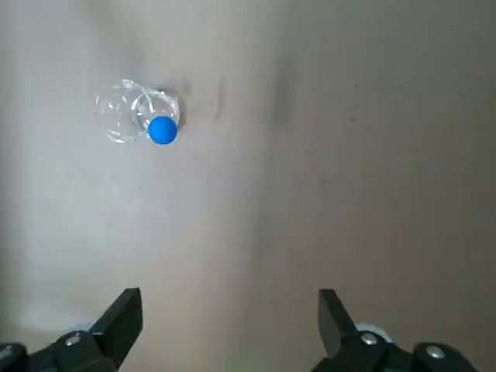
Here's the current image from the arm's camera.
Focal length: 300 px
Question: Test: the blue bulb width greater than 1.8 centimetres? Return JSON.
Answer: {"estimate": true}

